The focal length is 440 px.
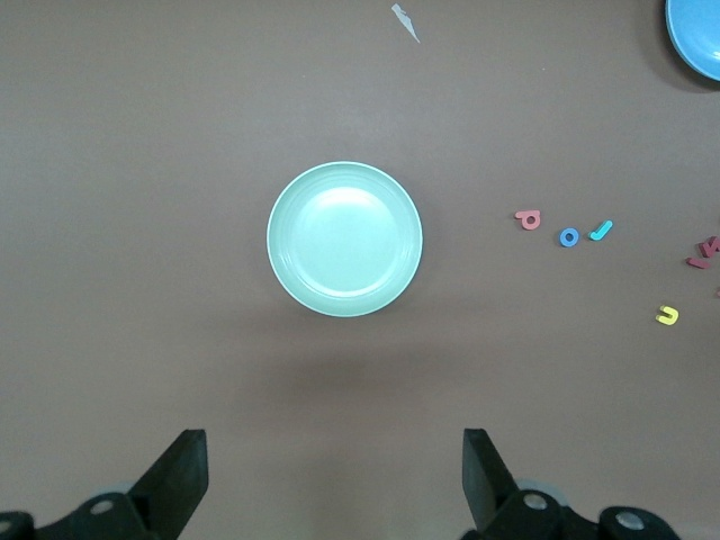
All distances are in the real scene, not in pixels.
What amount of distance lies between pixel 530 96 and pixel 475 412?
17.01 inches

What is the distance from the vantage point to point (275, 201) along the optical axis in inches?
22.49

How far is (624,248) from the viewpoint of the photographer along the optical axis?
585 millimetres

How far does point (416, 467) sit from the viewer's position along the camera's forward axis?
2.065 ft

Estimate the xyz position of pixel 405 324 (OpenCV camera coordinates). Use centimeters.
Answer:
(5.7, 6.8, 59.7)

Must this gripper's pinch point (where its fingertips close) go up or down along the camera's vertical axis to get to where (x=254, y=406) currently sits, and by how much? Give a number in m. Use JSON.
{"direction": "down", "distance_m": 0.123}

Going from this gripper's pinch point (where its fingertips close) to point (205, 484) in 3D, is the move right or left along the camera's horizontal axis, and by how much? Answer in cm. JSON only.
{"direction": "left", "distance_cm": 4.5}

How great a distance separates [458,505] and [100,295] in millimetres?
589

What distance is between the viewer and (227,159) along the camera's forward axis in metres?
0.56

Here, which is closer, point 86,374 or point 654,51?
point 654,51

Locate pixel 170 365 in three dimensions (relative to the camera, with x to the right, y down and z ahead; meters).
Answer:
(-0.268, 0.125, 0.602)

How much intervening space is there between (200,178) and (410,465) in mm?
493

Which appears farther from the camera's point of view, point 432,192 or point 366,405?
point 366,405

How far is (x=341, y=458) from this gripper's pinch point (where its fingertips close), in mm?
505

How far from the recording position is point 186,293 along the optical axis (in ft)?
1.93

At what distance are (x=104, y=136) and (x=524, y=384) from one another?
2.143ft

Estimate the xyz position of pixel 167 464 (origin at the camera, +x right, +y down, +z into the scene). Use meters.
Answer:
(-0.056, 0.054, 0.124)

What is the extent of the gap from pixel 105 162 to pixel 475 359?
55.8 centimetres

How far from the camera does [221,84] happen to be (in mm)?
547

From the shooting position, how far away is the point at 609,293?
0.59 meters

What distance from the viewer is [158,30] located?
536mm

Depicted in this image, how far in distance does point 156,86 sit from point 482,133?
1.370 feet

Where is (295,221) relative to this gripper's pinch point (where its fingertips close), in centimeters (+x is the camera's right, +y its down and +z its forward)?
(-7.8, -13.2, 40.2)

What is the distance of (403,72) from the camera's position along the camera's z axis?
21.55 inches

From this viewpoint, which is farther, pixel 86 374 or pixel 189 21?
pixel 86 374
